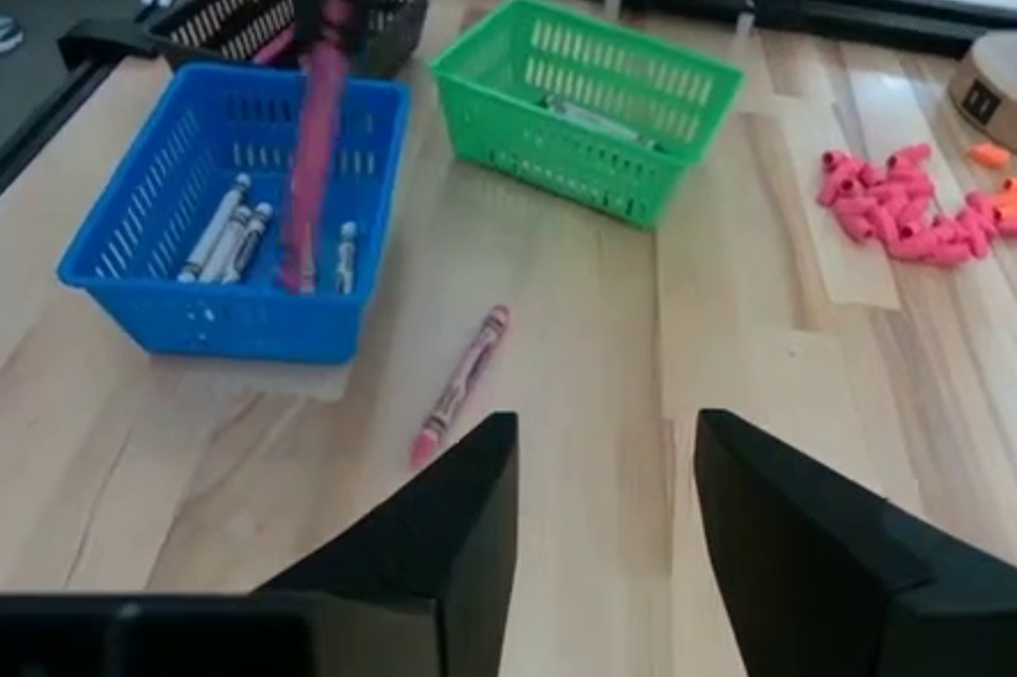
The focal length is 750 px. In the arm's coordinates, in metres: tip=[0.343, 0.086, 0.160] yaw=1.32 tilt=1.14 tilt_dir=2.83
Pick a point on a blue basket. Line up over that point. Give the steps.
Blue basket: pixel (161, 237)
Going straight down, the gripper lands: below the picture
Gap right in the picture ≈ -0.166 m
Gap up in the picture ≈ 0.194 m
Picture right, in the arm's axes = (cos(yaw), sin(yaw)) = (cos(1.32), sin(1.32)) = (0.248, 0.969)
Picture up, in the arm's axes = (-sin(yaw), cos(yaw)) = (-0.969, 0.248)
Move = gap right * picture right + gap up * picture up = -0.166 * (0.248, 0.969) + 0.194 * (-0.969, 0.248) = (-0.229, -0.113) m
Goal = tip + move = (0.343, 0.086) + (-0.229, -0.113) = (0.114, -0.027) m
Distance to move = sqrt((-0.229)^2 + (-0.113)^2) = 0.255 m
Lined up before moving (within 0.02 m)? 0.255 >= 0.02, so no
